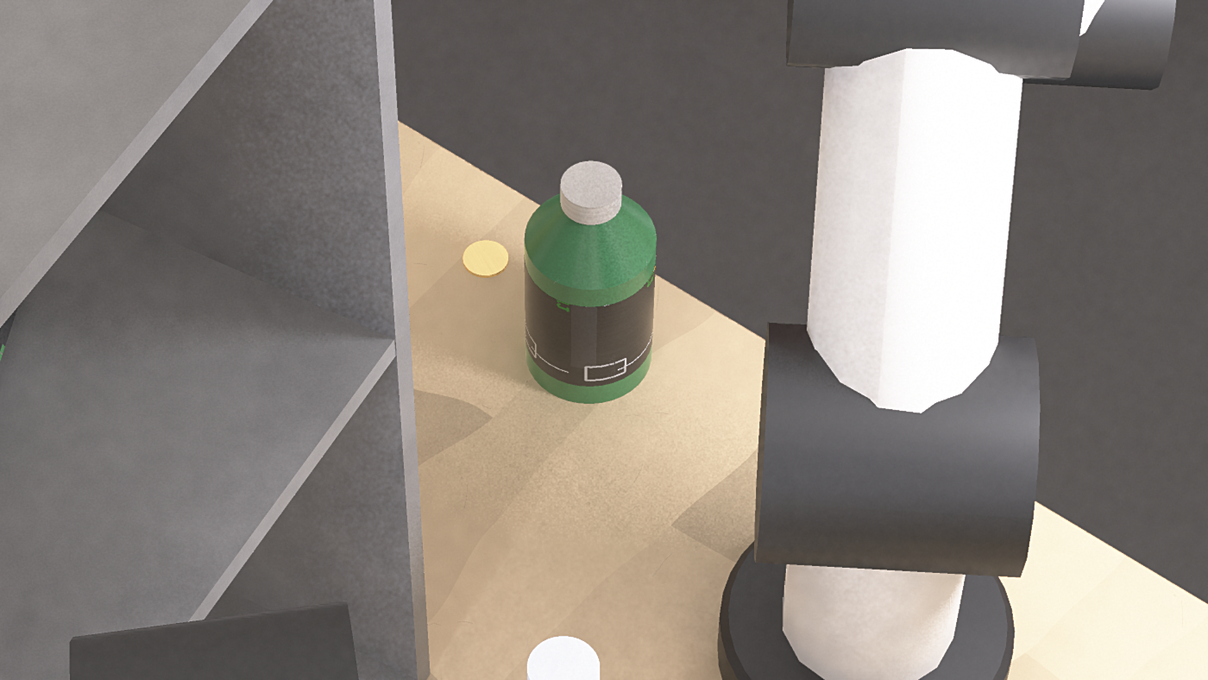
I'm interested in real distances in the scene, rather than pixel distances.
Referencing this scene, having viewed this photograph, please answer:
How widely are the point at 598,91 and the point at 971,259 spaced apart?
4.462ft

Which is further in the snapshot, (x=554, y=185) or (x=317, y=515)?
(x=554, y=185)

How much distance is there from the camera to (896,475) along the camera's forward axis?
1321 mm

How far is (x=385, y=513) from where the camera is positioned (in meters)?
1.384

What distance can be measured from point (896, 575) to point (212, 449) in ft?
1.064

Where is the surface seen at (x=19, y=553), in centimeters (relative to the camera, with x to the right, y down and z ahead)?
(-22.8, 8.3, 120.9)

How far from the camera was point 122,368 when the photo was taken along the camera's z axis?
49.80 inches

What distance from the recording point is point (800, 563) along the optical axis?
1.362m

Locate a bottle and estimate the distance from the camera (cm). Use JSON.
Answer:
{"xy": [589, 288], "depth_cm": 152.7}

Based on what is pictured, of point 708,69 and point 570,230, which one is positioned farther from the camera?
point 708,69

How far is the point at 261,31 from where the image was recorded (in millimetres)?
1166

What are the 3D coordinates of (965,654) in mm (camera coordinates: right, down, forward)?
(171, 149, 1470)

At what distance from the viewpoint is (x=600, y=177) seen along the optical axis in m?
1.518

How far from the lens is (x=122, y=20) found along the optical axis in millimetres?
1020

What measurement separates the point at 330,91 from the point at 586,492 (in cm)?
44.1

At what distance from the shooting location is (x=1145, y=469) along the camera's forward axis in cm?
240.9

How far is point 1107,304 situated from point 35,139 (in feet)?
5.352

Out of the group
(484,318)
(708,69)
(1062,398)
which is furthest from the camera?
(708,69)
